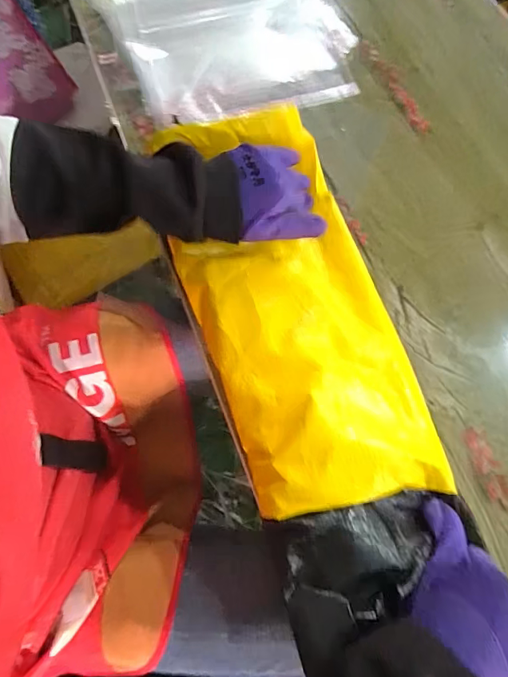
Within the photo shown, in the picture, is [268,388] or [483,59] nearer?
[268,388]

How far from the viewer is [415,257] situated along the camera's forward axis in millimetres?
479

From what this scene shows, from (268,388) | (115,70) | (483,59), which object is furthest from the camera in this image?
(483,59)

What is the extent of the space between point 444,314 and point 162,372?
319mm

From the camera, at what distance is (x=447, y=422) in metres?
0.425

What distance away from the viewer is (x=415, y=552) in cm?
34.5

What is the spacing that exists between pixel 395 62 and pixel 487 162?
193 millimetres

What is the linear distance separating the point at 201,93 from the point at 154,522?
524 mm

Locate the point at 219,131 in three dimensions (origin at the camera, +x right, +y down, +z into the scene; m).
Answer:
(-0.036, -0.218, 0.413)

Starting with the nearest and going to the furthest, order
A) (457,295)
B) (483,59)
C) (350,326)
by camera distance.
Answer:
(350,326) < (457,295) < (483,59)

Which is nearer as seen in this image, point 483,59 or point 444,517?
point 444,517

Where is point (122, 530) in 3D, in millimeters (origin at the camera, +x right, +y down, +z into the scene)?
(-140, 199, 451)

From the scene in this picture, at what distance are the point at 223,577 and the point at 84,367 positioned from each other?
0.857 feet

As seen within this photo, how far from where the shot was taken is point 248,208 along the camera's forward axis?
355mm

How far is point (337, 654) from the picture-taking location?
0.325 m

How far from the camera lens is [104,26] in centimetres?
54.7

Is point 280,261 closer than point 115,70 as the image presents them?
Yes

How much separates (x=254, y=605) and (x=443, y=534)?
0.187 meters

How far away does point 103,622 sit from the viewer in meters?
0.421

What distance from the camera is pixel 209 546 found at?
46.6 centimetres

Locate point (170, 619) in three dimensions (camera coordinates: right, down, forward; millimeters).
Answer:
(-80, 262, 411)

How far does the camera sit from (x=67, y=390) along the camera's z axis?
1.513ft

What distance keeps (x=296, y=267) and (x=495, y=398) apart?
0.784 ft
